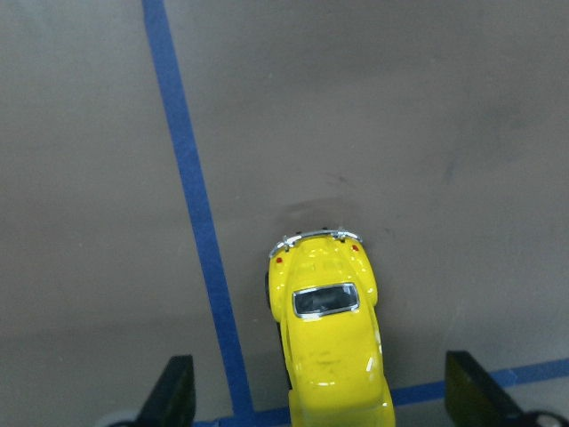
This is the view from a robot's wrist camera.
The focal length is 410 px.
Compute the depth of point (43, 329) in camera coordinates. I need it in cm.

around 19.9 cm

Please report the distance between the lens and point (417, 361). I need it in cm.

around 20.3 cm

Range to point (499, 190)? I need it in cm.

around 18.7 cm

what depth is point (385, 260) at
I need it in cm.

around 19.3 cm

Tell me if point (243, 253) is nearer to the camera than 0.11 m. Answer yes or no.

no

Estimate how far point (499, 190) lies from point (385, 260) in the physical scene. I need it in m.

around 0.060 m

